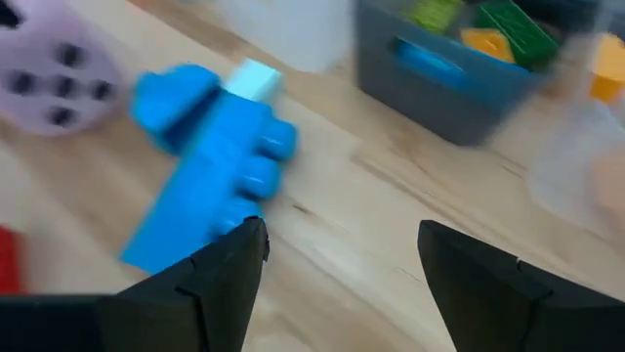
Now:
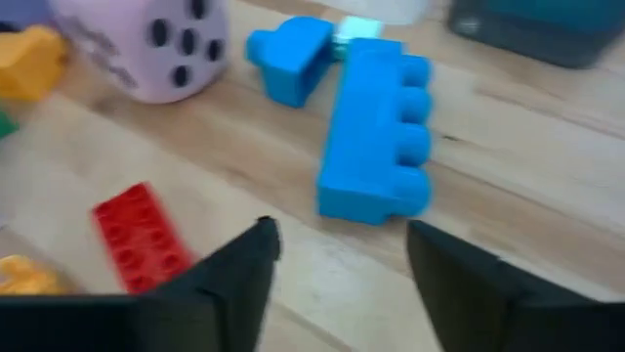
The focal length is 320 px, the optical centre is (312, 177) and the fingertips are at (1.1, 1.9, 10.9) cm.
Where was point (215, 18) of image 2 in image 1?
[97, 64]
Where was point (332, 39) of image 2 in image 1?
[222, 87]
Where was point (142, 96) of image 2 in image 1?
[28, 129]
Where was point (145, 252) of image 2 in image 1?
out of view
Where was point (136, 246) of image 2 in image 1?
out of view
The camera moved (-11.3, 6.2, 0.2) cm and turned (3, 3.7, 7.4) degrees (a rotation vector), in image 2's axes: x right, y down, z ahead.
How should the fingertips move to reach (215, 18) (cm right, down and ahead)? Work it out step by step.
Same point in image 1: (97, 64)
Lens distortion: small
With the camera's turn undone = (97, 64) rotated by (-3, -3.7, -7.4) degrees = (57, 108)
Shift in x = 57 - 215 = -158 px
Pixels from centre = 57 - 312 = -255 px
Depth = (focal length * move right - pixels from centre * move ahead) / shift = (320 * (-11.3) - (-255) * 0.2) / (-158) = (-3616 - (-51)) / (-158) = -3565 / (-158) = 22.6 cm
Right of the camera ≈ -7.0 cm
Down from the camera ≈ -11.3 cm
Offset = (right, down, depth) - fingertips = (-7.0, -11.3, 22.6) - (1.1, 1.9, 10.9) = (-8.1, -13.2, 11.7) cm
If I closed now, would that point be between the fingertips? no
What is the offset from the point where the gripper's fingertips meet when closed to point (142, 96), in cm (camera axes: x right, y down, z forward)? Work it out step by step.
Same point in image 1: (28, 129)
Lens distortion: small
With the camera's turn undone = (28, 129) rotated by (-3, -3.7, -7.4) degrees = (-13, 184)
Shift in x = -13 - 142 = -155 px
Pixels from centre = -13 - 312 = -325 px
Depth = (focal length * move right - pixels from centre * move ahead) / shift = (320 * (-11.3) - (-325) * 0.2) / (-155) = (-3616 - (-65)) / (-155) = -3551 / (-155) = 22.9 cm
Right of the camera ≈ -12.3 cm
Down from the camera ≈ -5.9 cm
Offset = (right, down, depth) - fingertips = (-12.3, -5.9, 22.9) - (1.1, 1.9, 10.9) = (-13.4, -7.8, 12.0) cm
If I closed now, would that point be between the fingertips? no
